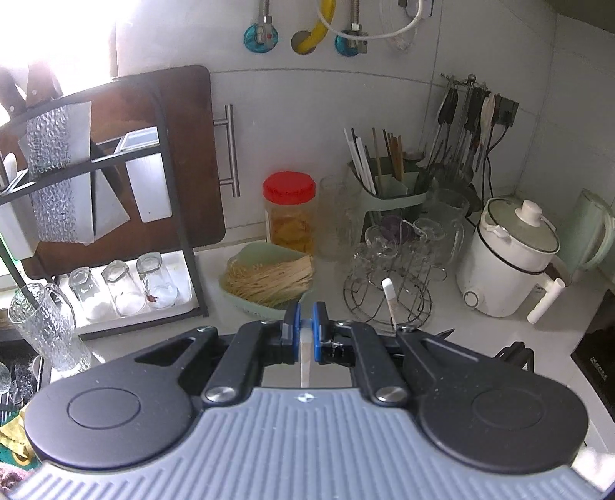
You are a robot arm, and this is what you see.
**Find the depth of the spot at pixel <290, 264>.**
About 18 in.

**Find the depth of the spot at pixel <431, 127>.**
About 24 in.

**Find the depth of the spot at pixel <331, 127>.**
About 21 in.

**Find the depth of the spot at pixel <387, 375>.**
About 3 in.

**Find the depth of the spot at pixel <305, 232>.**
About 21 in.

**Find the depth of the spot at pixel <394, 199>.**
About 21 in.

